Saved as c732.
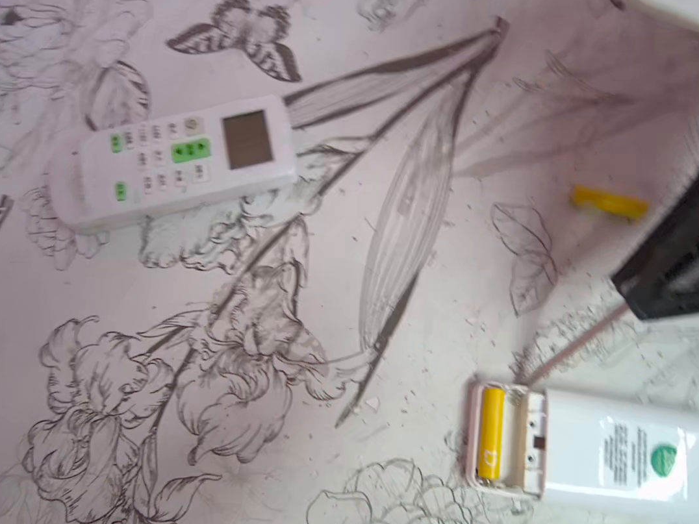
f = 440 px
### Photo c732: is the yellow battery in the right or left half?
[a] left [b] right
b

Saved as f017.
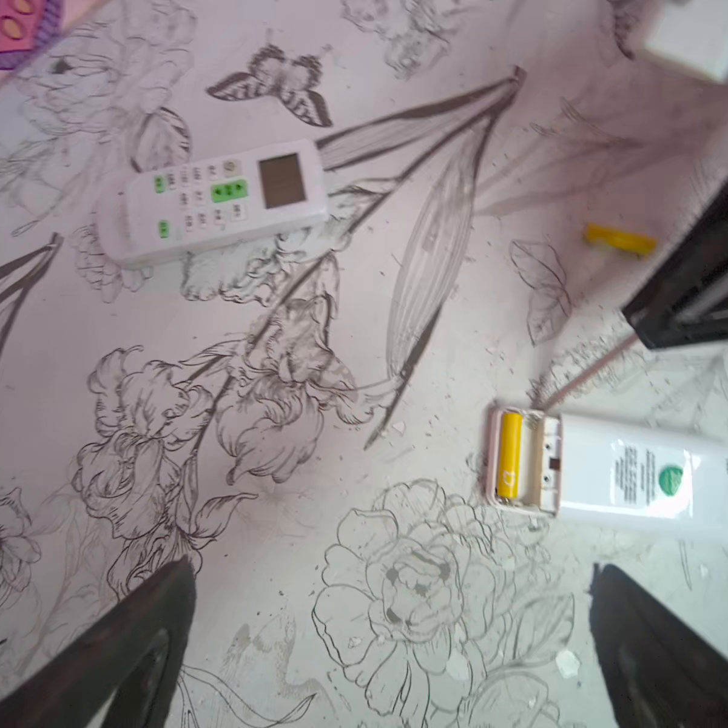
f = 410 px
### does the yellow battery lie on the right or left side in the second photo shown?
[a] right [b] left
a

